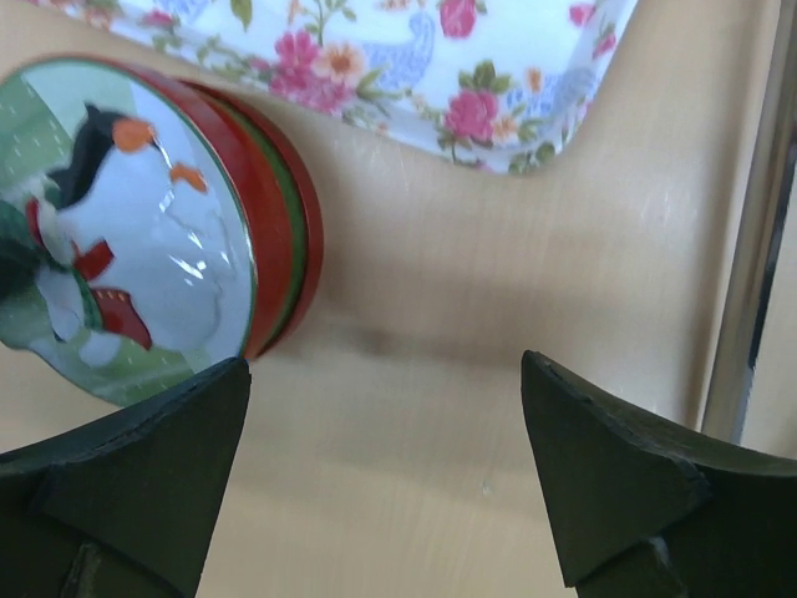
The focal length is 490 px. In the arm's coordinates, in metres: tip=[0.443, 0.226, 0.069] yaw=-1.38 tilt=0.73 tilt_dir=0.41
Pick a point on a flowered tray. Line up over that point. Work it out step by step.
Flowered tray: at (486, 84)
Going straight down, the gripper lands at: (406, 338)
Offset right in the picture ≈ 0.029 m
Offset up in the picture ≈ 0.086 m
Picture right, in the arm's axes = (cos(yaw), sin(yaw)) = (cos(-1.38), sin(-1.38)) = (0.190, -0.982)
Picture up, in the arm's axes = (-sin(yaw), cos(yaw)) = (0.982, 0.190)
Move = offset right * picture right + offset up * picture up = 0.029 * (0.190, -0.982) + 0.086 * (0.982, 0.190) = (0.090, -0.012) m
New position = tip + move = (0.443, 0.226) + (0.090, -0.012) = (0.533, 0.214) m
Distance to move = sqrt(0.090^2 + (-0.012)^2) = 0.091 m
Lined up before moving (within 0.02 m)? 0.091 >= 0.02, so no
